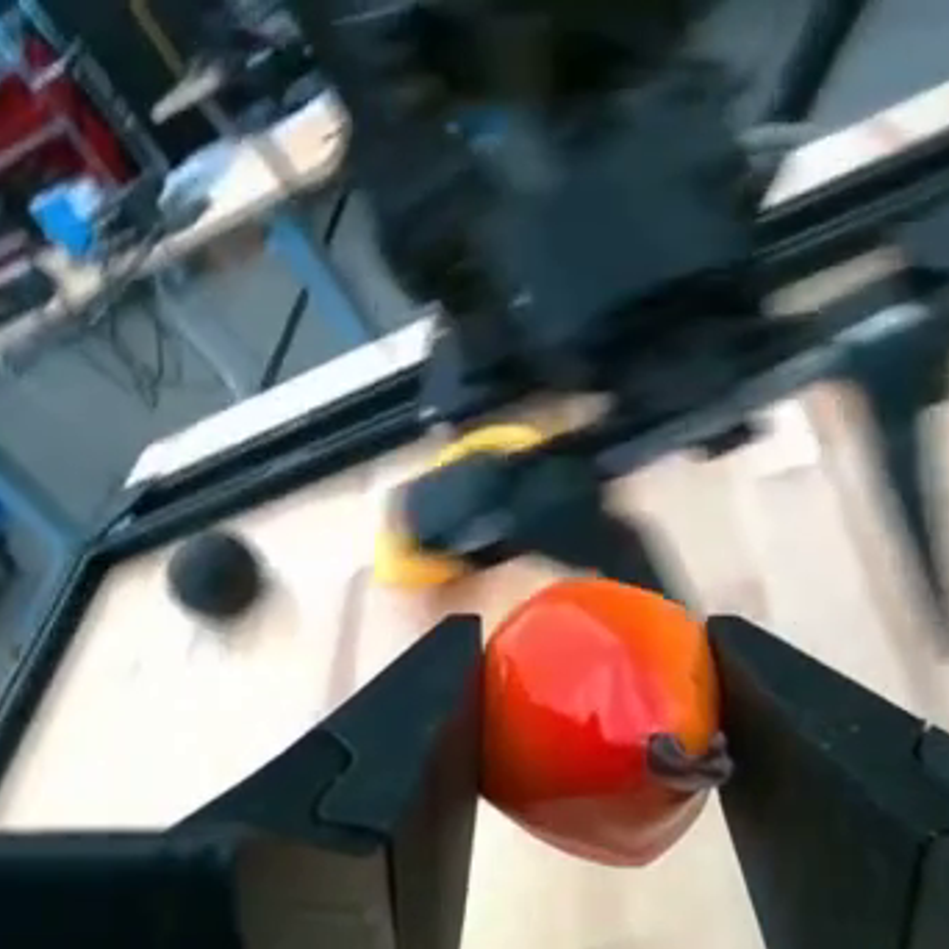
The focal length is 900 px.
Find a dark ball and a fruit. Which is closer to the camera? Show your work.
Dark ball: at (215, 567), depth ≈ 56.3 cm
Fruit: at (603, 739), depth ≈ 8.9 cm
Comparison: 8.9 < 56.3
Answer: fruit
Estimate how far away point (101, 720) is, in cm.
56.0
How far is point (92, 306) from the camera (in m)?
1.965
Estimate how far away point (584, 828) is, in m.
0.094
